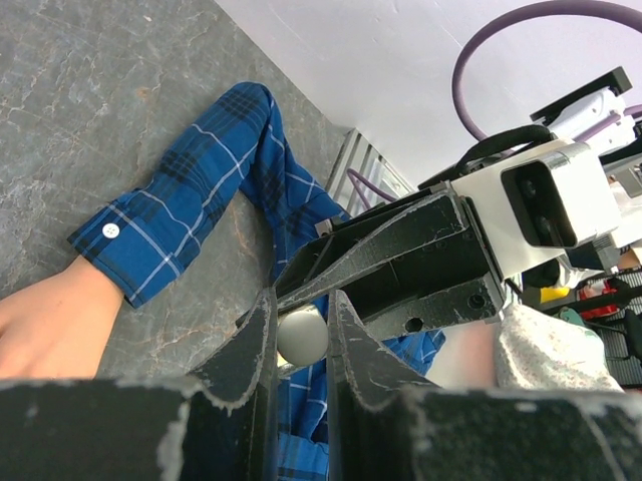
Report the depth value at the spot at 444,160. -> About 80.1 centimeters.
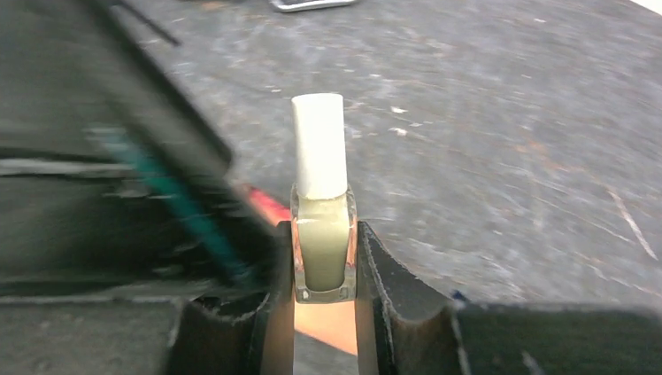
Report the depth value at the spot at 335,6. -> About 42.2 centimeters.
